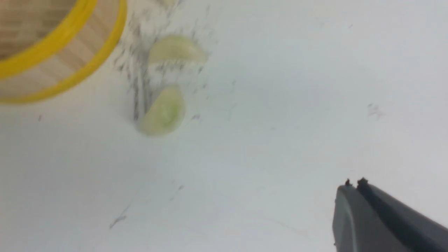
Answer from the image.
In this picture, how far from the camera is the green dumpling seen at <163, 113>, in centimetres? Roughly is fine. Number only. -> 33
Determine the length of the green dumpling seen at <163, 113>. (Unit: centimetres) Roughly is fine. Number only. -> 5
